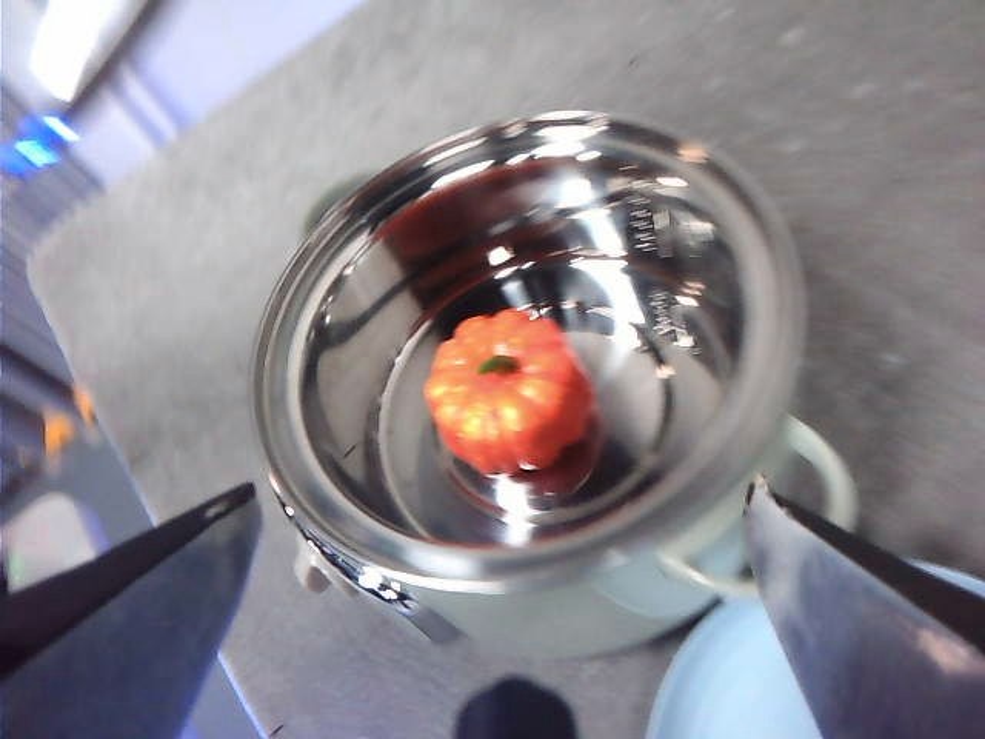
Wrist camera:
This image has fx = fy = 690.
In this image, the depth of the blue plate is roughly 0.316m.
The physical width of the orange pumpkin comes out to 0.070m.
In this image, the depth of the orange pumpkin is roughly 0.308m.
